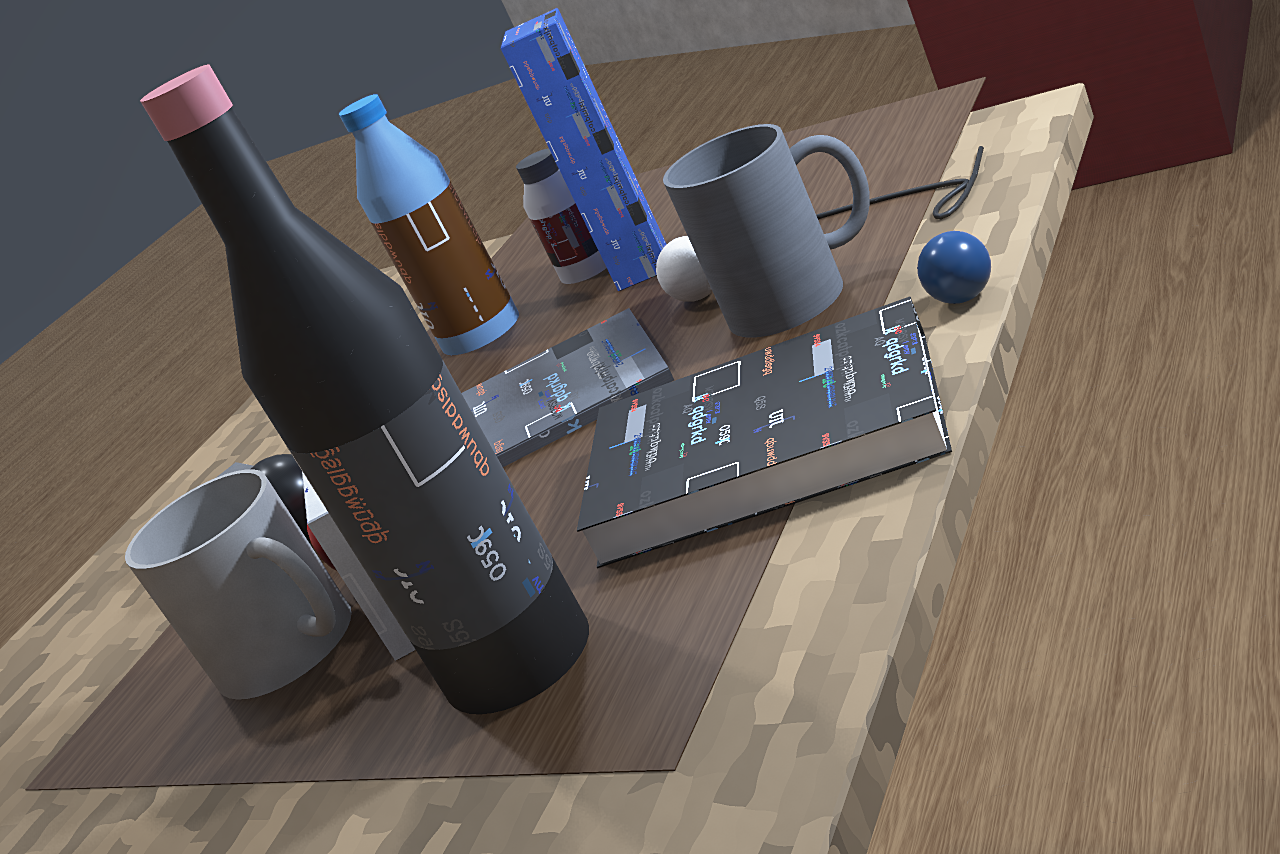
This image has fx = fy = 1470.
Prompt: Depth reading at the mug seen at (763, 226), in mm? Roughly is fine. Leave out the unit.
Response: 844

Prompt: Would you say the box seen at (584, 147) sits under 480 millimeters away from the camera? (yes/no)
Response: No

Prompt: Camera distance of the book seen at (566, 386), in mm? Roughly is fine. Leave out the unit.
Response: 917

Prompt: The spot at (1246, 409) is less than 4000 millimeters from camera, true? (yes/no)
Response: Yes

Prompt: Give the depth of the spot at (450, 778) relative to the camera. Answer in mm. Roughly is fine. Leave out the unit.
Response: 640

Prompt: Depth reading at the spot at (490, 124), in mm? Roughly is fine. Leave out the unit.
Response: 5622

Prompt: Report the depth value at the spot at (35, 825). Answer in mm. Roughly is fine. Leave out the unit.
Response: 757

